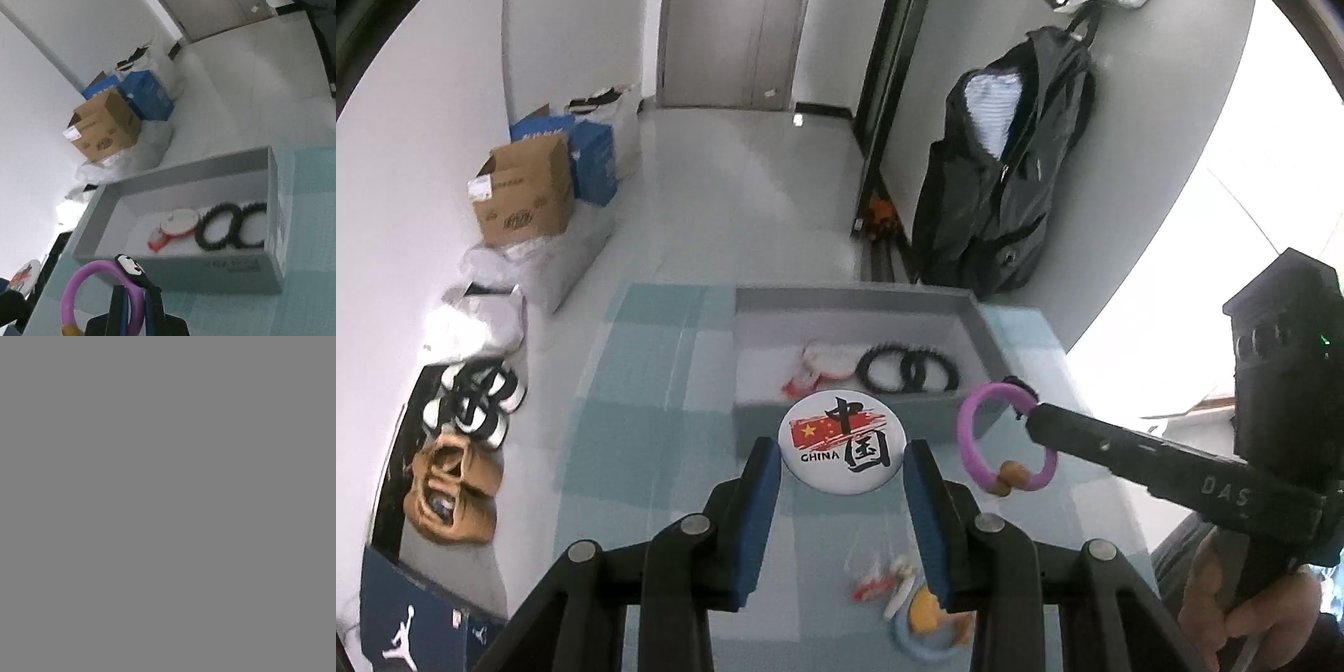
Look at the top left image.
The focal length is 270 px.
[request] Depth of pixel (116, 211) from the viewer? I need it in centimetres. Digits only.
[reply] 29.8
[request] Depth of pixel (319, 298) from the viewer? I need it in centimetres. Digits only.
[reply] 15.5
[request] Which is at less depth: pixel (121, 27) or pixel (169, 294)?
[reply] pixel (169, 294)
